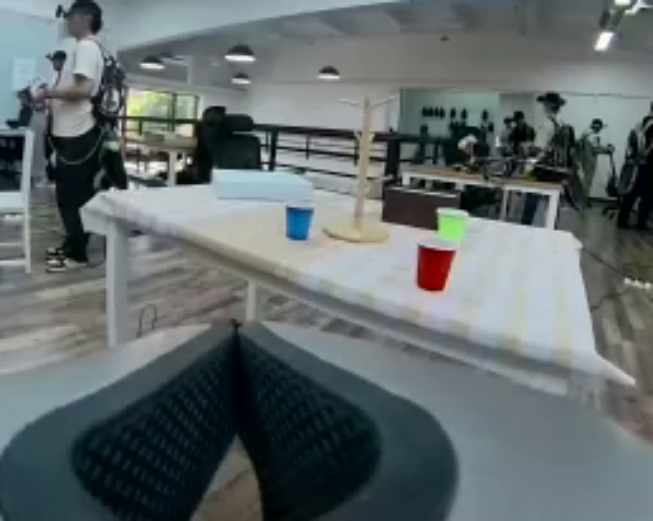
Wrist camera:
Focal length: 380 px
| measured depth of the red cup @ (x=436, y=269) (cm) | 71.5 |
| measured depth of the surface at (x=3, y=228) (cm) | 268.2 |
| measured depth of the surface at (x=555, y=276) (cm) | 83.7 |
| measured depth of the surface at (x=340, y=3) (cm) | 326.2 |
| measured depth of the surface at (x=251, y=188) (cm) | 129.7 |
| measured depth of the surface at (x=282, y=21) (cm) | 373.2 |
